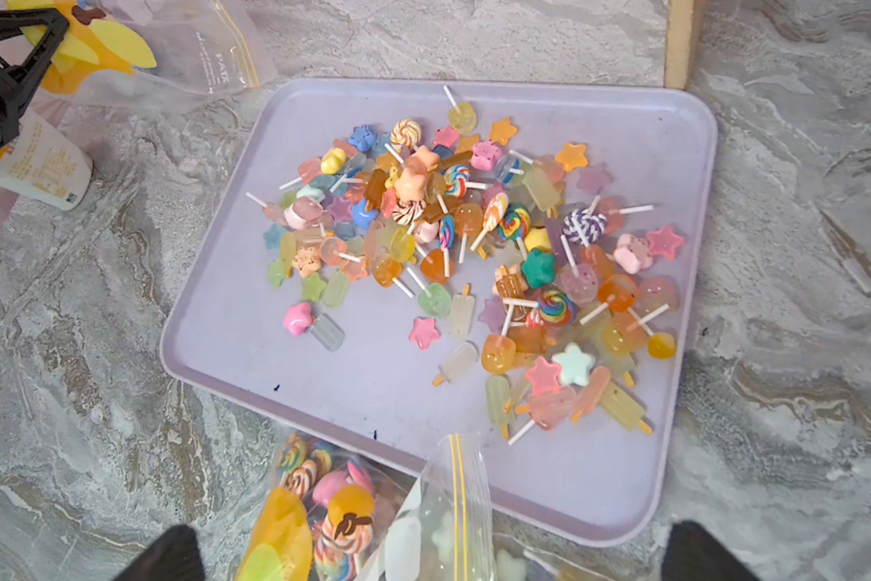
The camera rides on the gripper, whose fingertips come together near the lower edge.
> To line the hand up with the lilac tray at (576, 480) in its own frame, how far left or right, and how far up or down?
Right: 3.3 inches, down: 5.8 inches
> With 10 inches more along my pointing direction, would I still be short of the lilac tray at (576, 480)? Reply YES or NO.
NO
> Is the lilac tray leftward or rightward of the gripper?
Right
